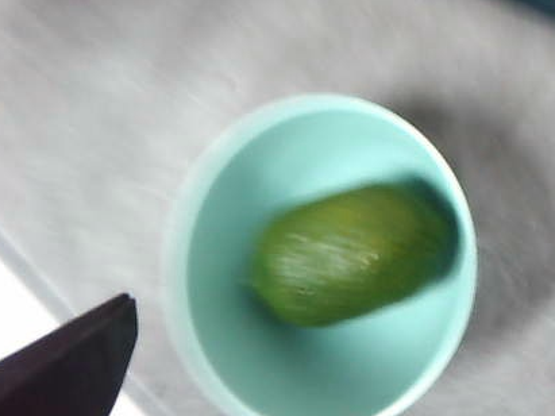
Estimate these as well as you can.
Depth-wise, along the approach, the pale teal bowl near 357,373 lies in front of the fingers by 9 centimetres.
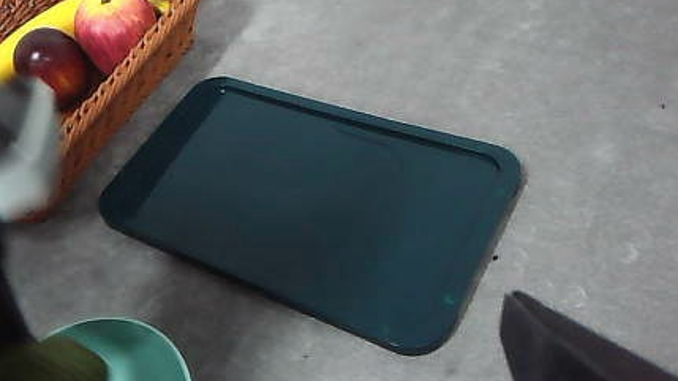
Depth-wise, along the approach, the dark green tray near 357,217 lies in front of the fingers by 32 centimetres.
